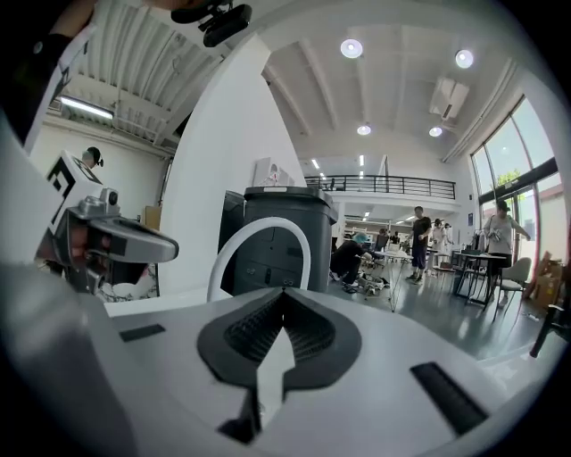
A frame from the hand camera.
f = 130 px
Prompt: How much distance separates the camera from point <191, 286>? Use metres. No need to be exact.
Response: ~0.5 m.

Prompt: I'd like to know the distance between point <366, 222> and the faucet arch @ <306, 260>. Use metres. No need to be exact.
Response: ~6.2 m.

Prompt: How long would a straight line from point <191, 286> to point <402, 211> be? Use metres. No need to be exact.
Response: ~6.5 m.

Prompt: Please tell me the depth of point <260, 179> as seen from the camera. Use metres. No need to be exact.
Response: ~2.0 m.

